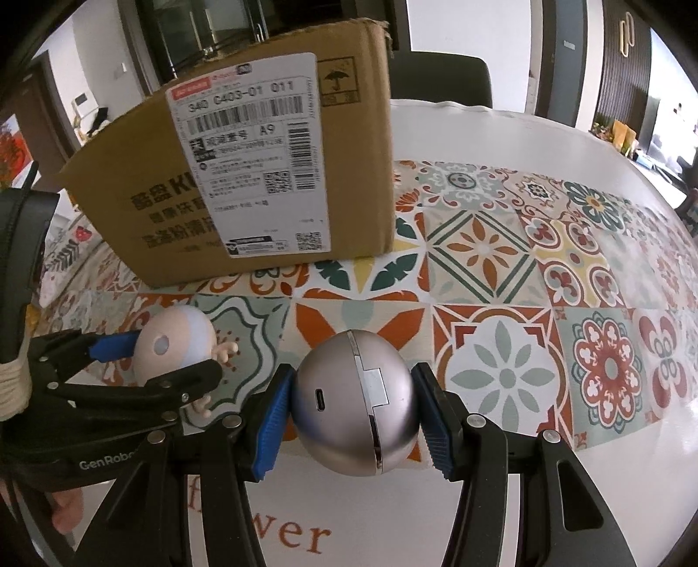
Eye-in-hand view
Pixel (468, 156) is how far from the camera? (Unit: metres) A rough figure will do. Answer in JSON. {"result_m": 0.28}
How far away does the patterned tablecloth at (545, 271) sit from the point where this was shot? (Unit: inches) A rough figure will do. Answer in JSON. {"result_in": 7}
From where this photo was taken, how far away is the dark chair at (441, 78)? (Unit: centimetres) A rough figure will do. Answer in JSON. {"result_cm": 49}
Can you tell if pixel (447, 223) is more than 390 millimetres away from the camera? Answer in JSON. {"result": false}
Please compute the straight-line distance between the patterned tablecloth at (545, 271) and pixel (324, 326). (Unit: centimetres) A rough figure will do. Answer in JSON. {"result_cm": 17}
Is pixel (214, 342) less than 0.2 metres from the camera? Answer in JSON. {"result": true}
